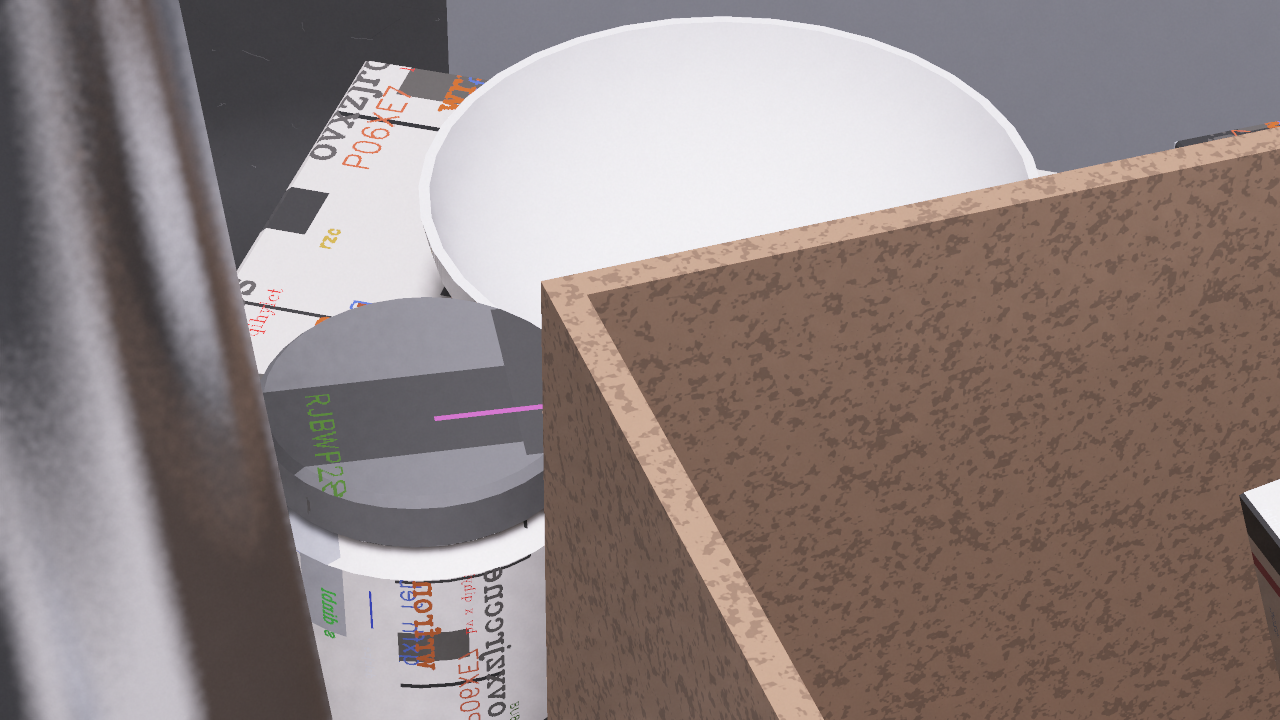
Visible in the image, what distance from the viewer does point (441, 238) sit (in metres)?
0.938

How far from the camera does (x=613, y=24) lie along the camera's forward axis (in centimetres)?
119.4

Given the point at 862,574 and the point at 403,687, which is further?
the point at 403,687

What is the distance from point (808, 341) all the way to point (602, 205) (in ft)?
1.139

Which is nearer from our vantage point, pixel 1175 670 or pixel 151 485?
pixel 151 485

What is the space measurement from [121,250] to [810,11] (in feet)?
2.375

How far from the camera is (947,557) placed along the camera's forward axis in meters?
0.711

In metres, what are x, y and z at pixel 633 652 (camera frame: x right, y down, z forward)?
(-0.001, 0.055, 0.627)

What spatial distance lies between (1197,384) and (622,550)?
151 mm

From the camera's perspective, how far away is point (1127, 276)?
67.9cm

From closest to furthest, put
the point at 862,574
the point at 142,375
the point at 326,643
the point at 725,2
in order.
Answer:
the point at 142,375 < the point at 862,574 < the point at 326,643 < the point at 725,2

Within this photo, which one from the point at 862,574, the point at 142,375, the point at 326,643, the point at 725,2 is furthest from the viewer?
the point at 725,2

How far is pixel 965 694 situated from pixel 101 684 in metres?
0.280

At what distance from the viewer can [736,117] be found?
101.2cm

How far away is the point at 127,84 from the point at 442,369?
30.9 cm

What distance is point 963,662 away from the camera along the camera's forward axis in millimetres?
733

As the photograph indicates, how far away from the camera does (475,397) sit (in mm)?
752

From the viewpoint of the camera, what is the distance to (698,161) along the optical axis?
1.011 meters

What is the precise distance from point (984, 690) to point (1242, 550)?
0.065 metres

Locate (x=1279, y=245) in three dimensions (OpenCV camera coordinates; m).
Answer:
(0.131, -0.024, 0.688)

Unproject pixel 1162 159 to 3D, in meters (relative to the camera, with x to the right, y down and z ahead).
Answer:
(0.104, -0.040, 0.669)

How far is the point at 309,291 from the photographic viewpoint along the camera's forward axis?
99.3 cm
